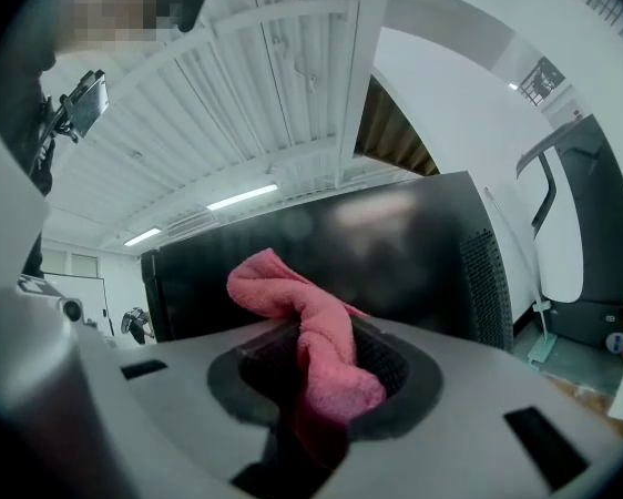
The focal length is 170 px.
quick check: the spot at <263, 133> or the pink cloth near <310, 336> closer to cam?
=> Should be the pink cloth near <310, 336>.
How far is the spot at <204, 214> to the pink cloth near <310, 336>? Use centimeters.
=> I'd say 396.6 centimeters.
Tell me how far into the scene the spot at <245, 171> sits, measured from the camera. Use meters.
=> About 2.286 meters.
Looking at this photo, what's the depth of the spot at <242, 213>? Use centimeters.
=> Depth: 391.0 centimeters.
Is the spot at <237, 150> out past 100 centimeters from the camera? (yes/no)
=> yes
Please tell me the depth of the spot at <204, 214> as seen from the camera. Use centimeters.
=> Depth: 322.9 centimeters.
